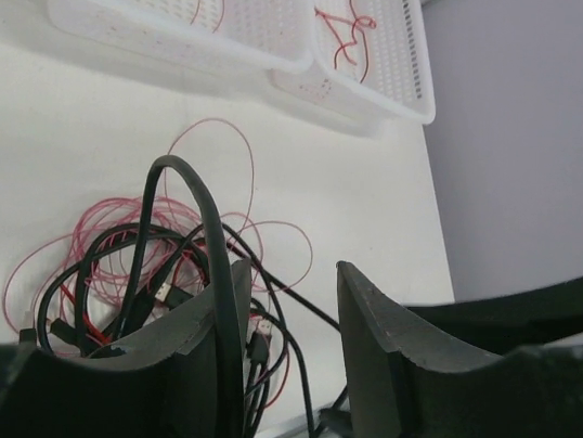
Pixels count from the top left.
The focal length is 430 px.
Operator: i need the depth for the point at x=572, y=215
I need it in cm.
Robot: It's about 67.9 centimeters away.
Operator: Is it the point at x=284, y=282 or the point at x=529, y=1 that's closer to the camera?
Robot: the point at x=284, y=282
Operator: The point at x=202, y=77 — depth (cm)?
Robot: Roughly 47.6 centimeters from the viewpoint.
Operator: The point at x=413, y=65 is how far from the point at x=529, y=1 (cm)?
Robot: Somewhere around 28.8 centimeters.
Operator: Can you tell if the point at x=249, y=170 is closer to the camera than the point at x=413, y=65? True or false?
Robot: True
